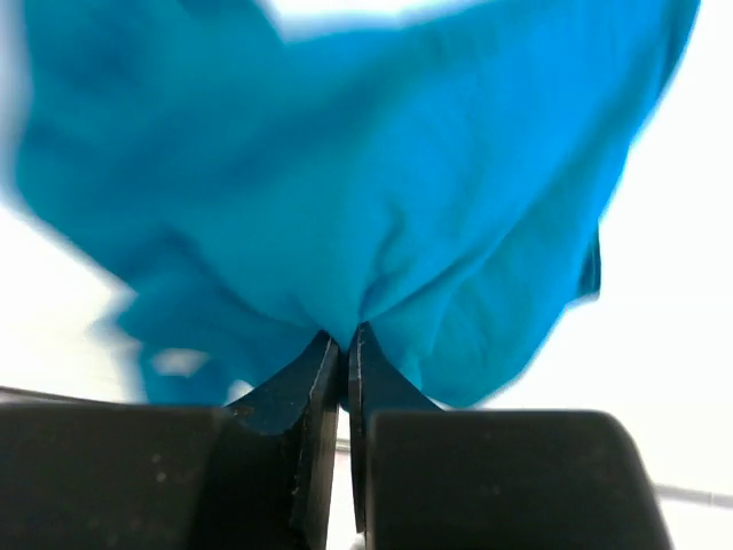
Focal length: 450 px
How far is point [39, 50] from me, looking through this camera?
16.2 centimetres

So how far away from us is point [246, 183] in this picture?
18.7 centimetres

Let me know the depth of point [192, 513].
2.9 centimetres

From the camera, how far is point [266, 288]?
19.4 centimetres

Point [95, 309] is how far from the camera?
21.4 centimetres

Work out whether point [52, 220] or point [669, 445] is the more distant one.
point [669, 445]

